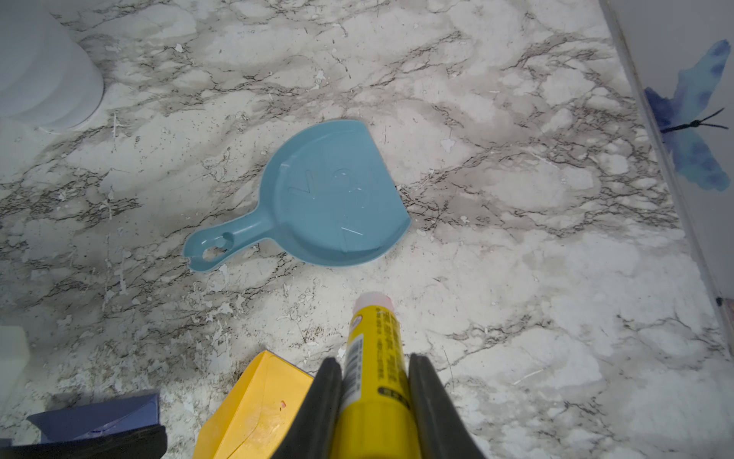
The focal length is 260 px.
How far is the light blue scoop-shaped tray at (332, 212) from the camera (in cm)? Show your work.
Physical span ≈ 20.5 cm
Edge pixels: (189, 264), (387, 171)
Span in pixels = sqrt((387 - 189)^2 + (264 - 171)^2) = 219 px
Distance from the camera = focal length * physical span / span in pixels = 260 * 20.5 / 219 = 24.3 cm
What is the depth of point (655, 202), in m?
0.262
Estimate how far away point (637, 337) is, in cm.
23.9
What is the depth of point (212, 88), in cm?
30.3
